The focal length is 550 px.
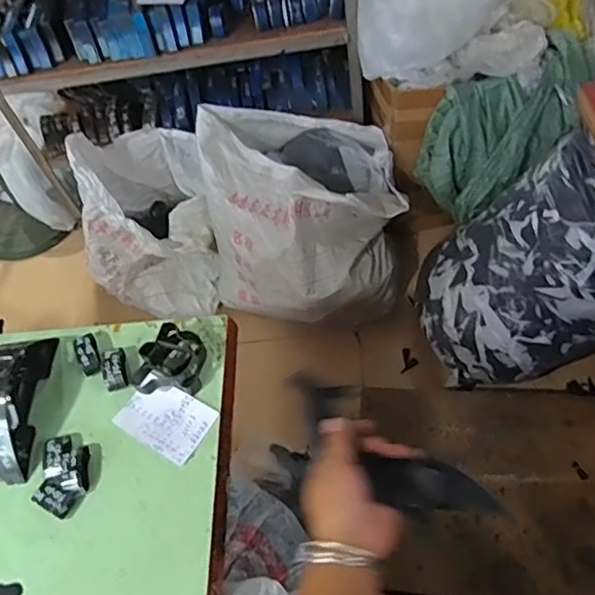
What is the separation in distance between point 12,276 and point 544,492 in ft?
6.423

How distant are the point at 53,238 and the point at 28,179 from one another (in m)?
0.243

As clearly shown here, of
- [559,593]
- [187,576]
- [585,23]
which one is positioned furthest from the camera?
[585,23]

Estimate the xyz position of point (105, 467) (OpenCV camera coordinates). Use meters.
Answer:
(-0.302, 0.267, 0.864)

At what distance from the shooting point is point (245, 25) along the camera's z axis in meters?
1.499

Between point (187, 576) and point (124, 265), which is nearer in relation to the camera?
point (187, 576)

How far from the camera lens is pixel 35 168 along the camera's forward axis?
6.434 ft

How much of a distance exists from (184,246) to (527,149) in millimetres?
1033

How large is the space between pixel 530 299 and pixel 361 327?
542 mm

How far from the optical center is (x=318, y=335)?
1.736m

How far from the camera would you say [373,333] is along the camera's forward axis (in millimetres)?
1752

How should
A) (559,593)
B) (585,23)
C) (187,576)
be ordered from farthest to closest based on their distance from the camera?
(585,23) → (559,593) → (187,576)

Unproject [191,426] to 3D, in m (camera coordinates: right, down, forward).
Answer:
(-0.171, 0.208, 0.884)

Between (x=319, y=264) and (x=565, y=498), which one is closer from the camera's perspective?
(x=565, y=498)

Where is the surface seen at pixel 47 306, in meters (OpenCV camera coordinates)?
(-0.924, 0.034, 2.030)

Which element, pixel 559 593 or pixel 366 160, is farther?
pixel 366 160

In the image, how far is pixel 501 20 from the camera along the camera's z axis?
1.411 metres

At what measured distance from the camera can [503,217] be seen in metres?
1.420

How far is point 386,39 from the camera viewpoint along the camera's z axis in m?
1.359

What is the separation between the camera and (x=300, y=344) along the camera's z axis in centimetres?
177.0

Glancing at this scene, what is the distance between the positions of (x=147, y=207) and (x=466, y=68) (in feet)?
3.732

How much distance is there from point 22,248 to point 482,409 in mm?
1778

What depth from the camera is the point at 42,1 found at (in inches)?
60.28
